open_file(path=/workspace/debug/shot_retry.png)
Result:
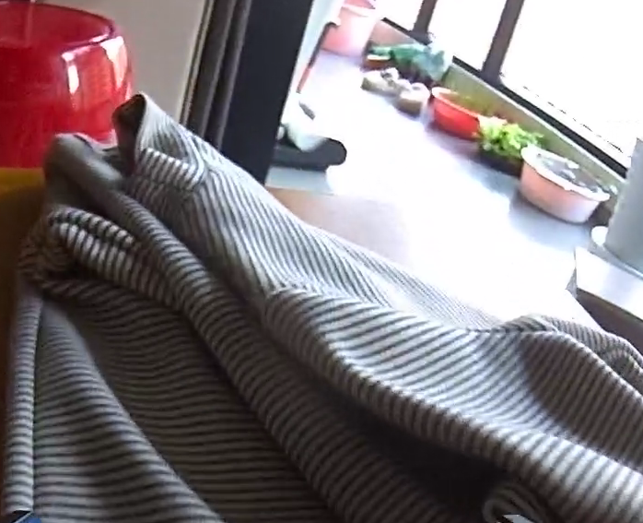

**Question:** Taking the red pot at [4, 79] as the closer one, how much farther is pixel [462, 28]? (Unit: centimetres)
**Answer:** approximately 284 cm

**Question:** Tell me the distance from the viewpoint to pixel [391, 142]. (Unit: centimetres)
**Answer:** approximately 247 cm

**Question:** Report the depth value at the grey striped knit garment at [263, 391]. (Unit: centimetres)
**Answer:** approximately 23 cm

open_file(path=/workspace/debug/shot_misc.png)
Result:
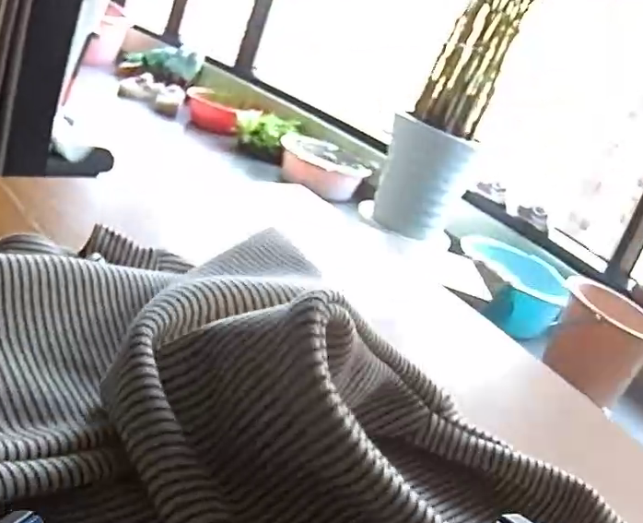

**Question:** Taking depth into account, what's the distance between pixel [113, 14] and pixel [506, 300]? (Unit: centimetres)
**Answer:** approximately 276 cm

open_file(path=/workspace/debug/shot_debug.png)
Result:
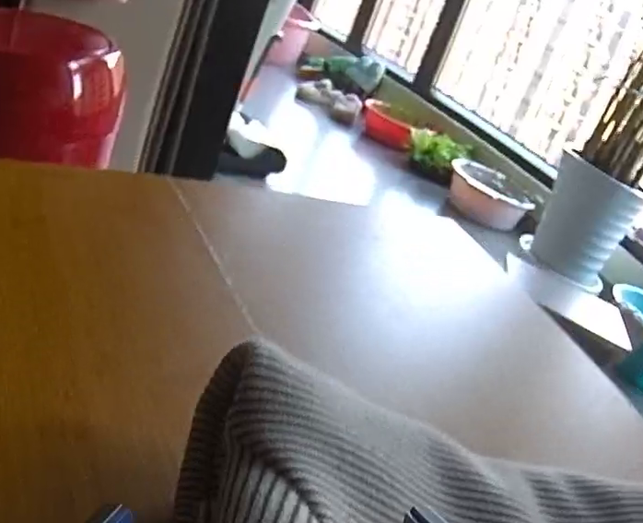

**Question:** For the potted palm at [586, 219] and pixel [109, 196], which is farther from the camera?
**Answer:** the potted palm at [586, 219]

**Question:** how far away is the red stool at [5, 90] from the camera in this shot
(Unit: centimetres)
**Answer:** approximately 58 cm

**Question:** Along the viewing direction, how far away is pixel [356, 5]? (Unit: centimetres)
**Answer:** approximately 380 cm

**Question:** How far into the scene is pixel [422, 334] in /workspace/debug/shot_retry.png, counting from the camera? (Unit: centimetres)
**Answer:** approximately 26 cm

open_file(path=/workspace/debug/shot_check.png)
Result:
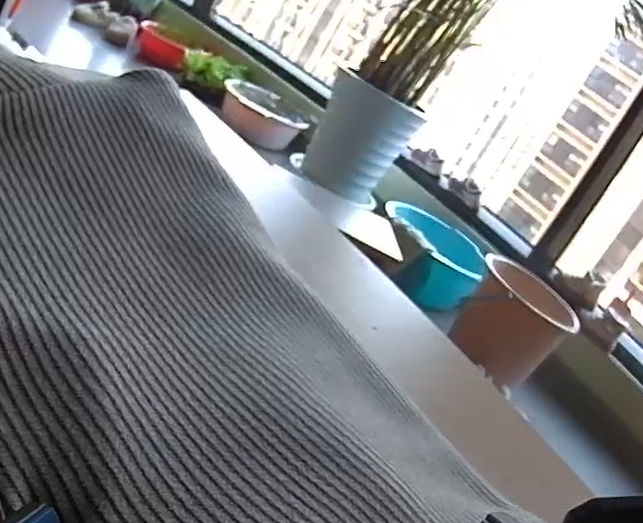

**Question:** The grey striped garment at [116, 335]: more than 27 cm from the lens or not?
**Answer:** no

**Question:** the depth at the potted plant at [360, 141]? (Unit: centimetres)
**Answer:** approximately 207 cm

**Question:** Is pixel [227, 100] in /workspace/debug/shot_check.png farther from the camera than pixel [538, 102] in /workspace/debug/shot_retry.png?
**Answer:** no

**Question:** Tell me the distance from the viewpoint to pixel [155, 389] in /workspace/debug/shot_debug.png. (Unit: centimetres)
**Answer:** approximately 29 cm

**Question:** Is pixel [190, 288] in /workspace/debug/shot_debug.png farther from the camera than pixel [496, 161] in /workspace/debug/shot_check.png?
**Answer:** no

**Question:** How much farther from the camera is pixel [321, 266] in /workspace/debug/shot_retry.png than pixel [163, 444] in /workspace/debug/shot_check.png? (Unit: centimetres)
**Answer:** 12 cm

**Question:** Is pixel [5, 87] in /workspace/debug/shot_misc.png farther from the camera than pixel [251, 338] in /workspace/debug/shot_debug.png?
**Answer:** yes

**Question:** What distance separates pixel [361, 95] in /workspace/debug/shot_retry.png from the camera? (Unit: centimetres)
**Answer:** approximately 293 cm

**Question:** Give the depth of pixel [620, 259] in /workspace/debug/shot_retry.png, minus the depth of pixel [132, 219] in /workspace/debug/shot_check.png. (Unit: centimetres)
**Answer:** 168 cm

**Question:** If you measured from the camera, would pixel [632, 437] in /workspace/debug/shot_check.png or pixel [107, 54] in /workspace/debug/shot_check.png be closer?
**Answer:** pixel [632, 437] in /workspace/debug/shot_check.png

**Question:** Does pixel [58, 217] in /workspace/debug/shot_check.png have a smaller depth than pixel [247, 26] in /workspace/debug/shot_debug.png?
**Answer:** yes

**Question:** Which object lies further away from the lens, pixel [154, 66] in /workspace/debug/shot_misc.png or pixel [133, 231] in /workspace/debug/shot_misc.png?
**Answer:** pixel [154, 66] in /workspace/debug/shot_misc.png

